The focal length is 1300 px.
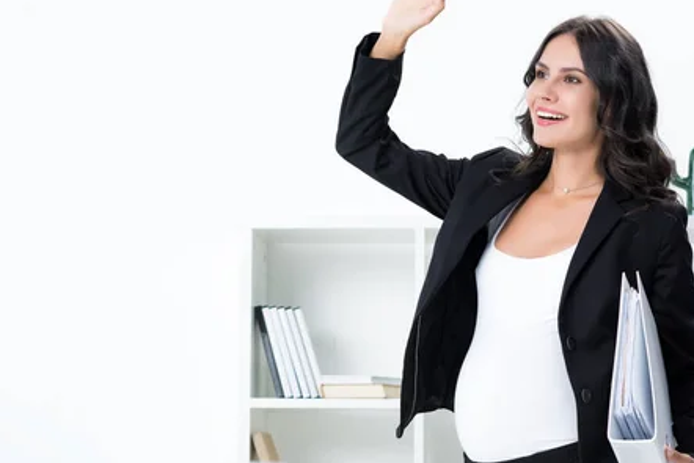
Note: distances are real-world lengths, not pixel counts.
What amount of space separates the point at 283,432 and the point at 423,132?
890 millimetres

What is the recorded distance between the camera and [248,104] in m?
3.56

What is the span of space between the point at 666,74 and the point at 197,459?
5.32 feet

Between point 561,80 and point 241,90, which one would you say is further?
point 241,90

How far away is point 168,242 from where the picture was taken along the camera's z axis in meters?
3.57

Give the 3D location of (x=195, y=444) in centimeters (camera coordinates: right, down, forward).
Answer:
(-41, 58, 351)

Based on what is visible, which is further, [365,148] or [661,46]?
[661,46]

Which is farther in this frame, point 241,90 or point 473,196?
point 241,90

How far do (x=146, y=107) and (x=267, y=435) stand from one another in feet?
3.26

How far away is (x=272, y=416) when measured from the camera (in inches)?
136

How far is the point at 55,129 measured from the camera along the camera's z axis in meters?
3.64

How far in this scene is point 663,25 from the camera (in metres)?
3.45

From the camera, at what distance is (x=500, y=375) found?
6.81ft

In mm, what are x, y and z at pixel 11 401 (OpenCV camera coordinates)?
(-933, 472, 3622)

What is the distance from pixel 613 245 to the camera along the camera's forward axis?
6.78ft

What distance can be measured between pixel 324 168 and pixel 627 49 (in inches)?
56.7

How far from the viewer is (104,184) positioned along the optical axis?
361 centimetres

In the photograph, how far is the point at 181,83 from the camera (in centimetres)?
359

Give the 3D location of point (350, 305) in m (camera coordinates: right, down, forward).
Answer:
(0.01, 0.20, 3.50)

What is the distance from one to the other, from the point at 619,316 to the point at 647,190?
0.32 meters

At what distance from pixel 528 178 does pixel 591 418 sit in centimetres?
49
